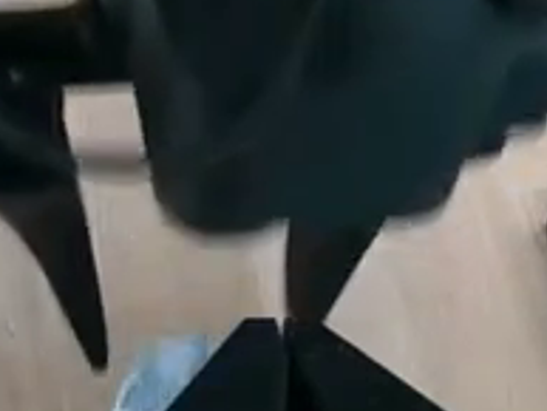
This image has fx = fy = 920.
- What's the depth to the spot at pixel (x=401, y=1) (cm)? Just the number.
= 12.8
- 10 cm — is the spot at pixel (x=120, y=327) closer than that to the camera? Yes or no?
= No
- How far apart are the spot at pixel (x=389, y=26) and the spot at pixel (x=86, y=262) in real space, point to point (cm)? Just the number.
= 11.2
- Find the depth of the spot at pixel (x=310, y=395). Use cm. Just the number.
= 8.5
